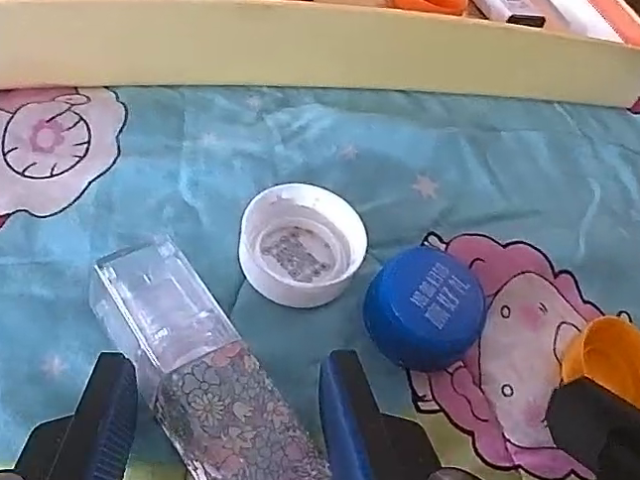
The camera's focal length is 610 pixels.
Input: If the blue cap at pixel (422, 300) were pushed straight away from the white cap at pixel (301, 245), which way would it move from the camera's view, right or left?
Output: right
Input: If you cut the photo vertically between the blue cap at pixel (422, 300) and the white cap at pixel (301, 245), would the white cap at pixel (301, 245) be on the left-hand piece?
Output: yes
